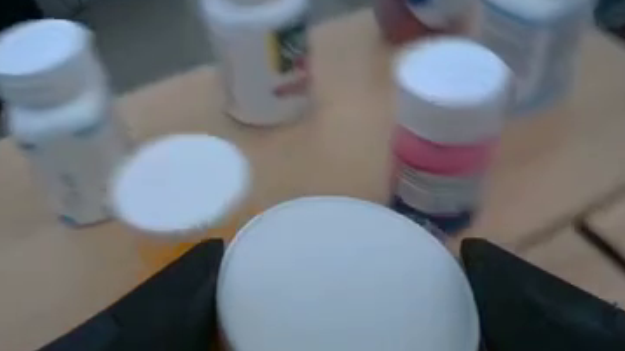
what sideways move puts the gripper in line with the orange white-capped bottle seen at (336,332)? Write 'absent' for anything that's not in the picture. left: 0.4 cm
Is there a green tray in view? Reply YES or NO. NO
